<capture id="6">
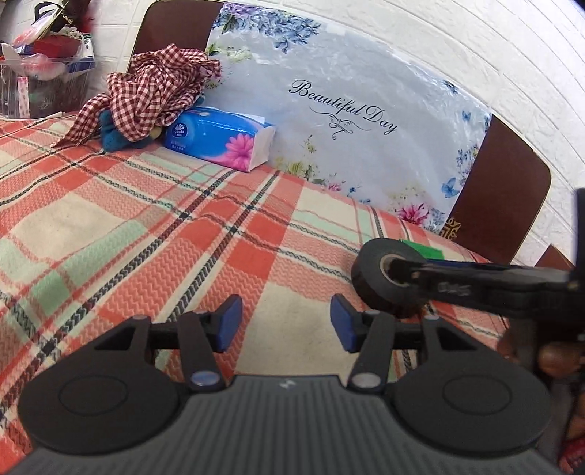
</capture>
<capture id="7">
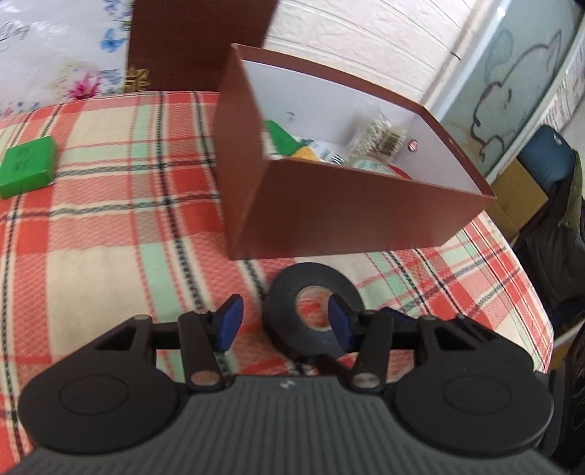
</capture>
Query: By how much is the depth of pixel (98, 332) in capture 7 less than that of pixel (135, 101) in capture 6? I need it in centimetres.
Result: 11.2 centimetres
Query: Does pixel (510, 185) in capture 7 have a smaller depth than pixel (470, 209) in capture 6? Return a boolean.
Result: false
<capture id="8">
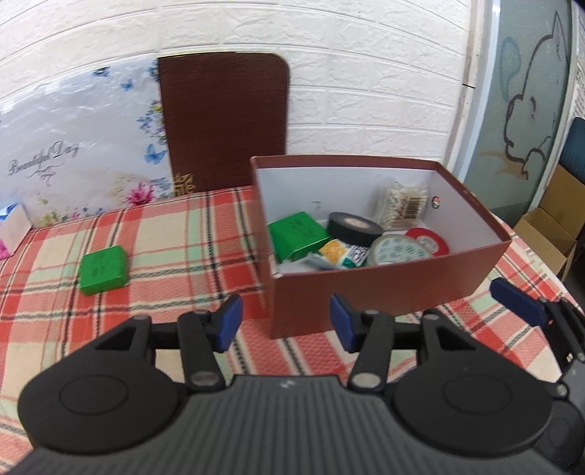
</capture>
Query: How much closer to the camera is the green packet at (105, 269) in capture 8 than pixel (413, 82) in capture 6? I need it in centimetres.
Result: 5.0 centimetres
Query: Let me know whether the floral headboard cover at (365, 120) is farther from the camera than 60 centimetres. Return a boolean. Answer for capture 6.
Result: false
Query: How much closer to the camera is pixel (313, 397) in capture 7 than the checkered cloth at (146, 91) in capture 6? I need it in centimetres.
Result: 19.5 centimetres
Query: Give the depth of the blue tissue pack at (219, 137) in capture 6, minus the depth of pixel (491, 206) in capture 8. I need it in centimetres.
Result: -53.5 centimetres
